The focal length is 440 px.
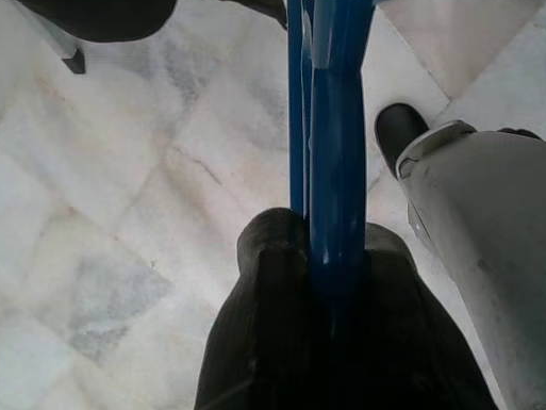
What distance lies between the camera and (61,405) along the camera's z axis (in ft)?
2.93

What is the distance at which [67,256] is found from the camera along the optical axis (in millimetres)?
791

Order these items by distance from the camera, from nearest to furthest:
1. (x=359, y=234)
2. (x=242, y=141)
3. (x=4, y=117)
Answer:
(x=359, y=234), (x=242, y=141), (x=4, y=117)

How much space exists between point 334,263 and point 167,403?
0.86m

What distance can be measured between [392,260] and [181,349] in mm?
775

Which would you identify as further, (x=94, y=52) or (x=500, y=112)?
(x=94, y=52)

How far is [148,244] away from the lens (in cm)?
74.1

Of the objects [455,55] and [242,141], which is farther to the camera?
[242,141]

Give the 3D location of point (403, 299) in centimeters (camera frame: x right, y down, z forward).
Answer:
(2.0, 1.5, 6.6)

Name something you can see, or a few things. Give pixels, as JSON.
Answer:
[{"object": "blue hanger", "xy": [335, 115]}]

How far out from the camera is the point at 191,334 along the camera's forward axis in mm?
771

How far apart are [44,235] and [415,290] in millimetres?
845

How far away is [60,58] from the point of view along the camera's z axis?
643 millimetres

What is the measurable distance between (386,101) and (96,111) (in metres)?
0.45

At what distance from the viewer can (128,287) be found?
77.6cm

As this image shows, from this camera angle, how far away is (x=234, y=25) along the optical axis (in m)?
0.60

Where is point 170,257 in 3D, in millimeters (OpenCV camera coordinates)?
(-170, 88, 737)

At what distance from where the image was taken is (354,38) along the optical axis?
0.212 feet
